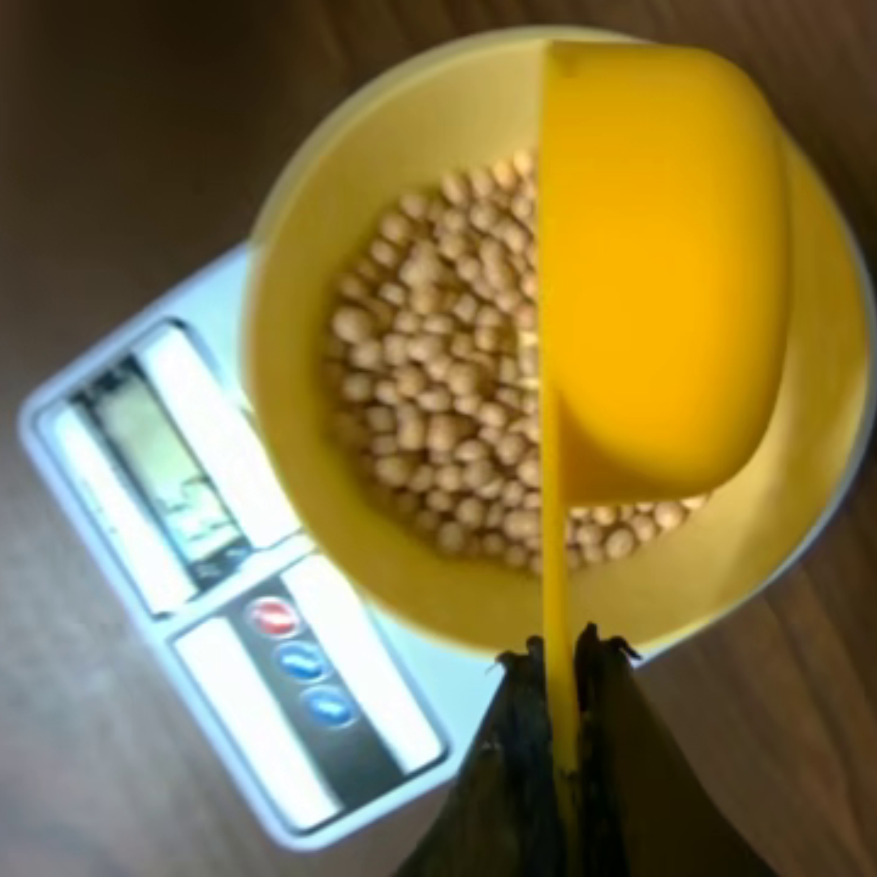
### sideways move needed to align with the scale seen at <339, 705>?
Roughly 57mm left.

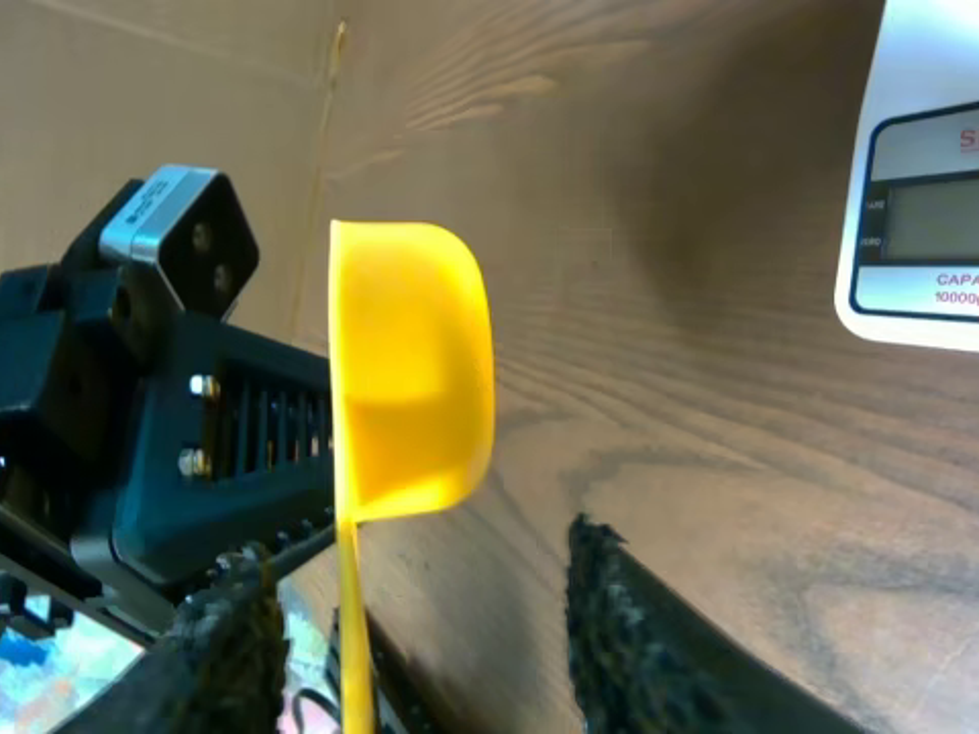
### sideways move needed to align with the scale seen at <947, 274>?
Roughly 144mm right.

